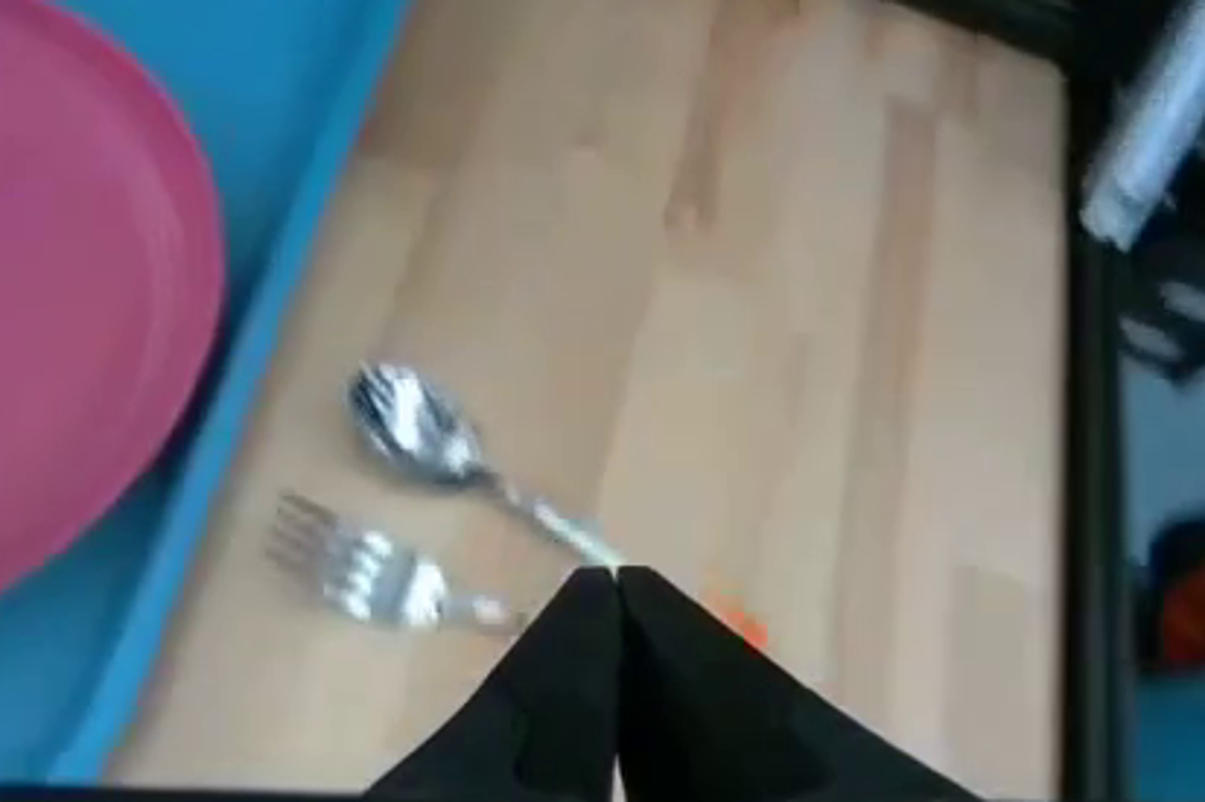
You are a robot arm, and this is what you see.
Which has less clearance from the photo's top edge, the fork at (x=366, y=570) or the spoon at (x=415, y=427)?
The spoon.
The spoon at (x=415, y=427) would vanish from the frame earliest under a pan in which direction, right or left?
Right.
